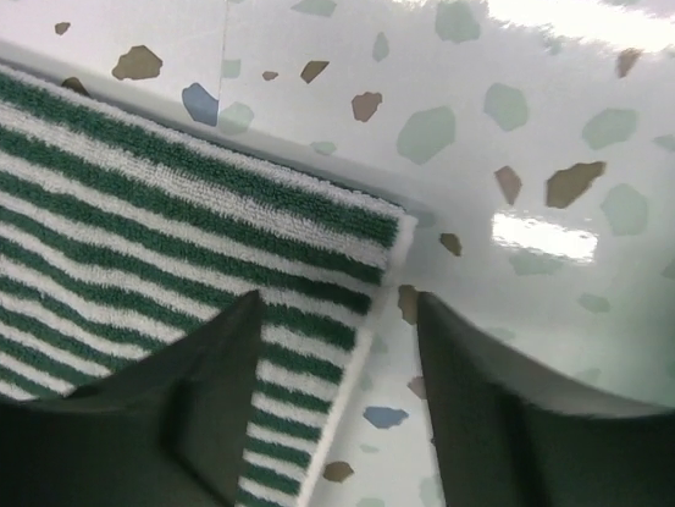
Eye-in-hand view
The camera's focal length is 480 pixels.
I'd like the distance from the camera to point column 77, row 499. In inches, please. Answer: 2.1 in.
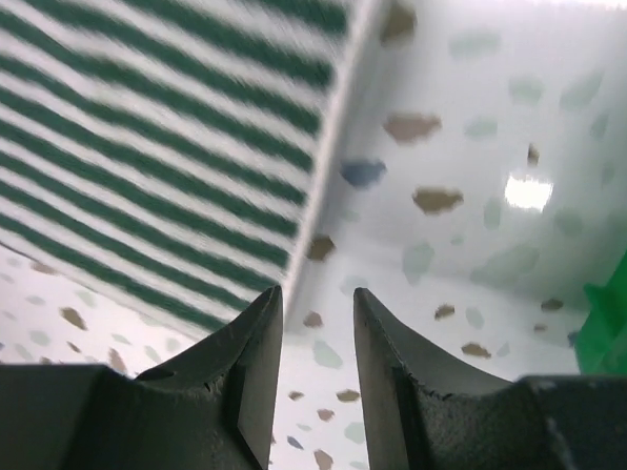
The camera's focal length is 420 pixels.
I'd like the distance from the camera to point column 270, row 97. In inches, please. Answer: 6.7 in.
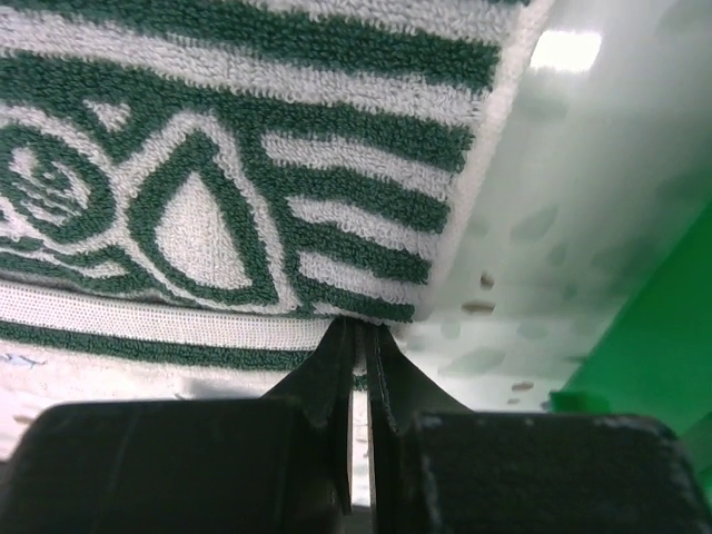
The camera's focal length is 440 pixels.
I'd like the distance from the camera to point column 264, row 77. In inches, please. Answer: 3.4 in.
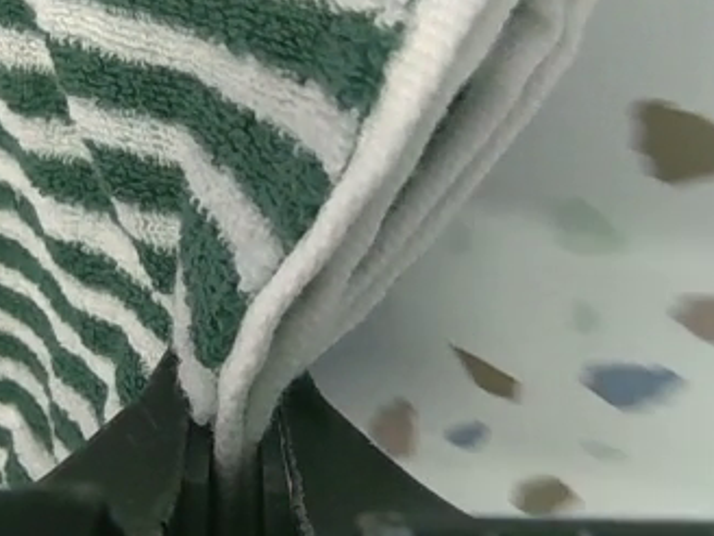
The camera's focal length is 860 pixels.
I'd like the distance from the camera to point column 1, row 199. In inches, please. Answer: 8.1 in.
